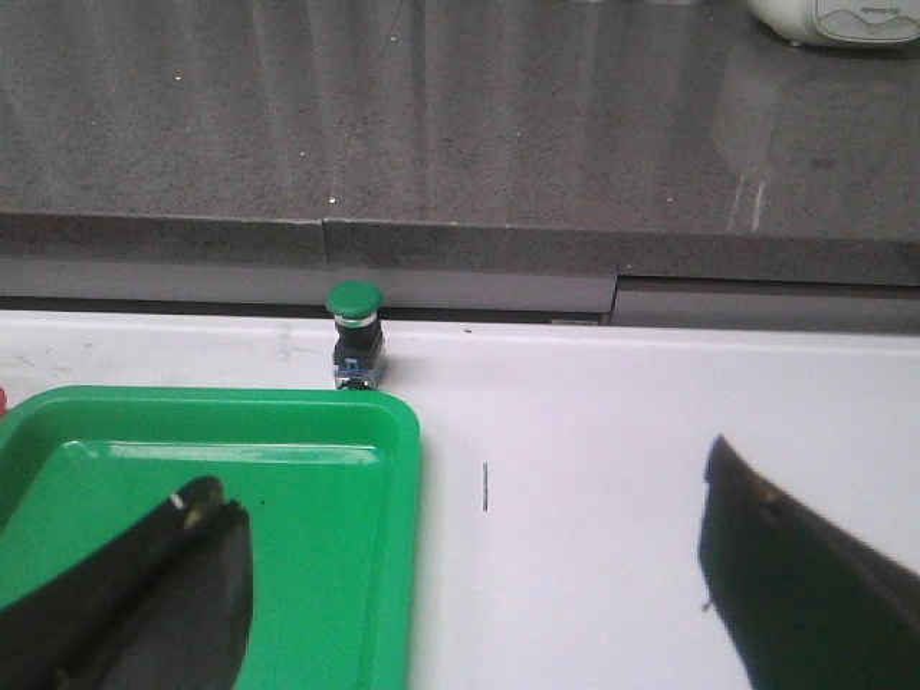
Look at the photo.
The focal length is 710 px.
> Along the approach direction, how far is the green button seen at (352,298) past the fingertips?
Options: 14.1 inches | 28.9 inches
14.1 inches
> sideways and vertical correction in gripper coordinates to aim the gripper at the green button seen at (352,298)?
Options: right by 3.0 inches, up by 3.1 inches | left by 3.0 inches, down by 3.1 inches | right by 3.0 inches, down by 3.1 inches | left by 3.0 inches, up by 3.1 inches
left by 3.0 inches, down by 3.1 inches
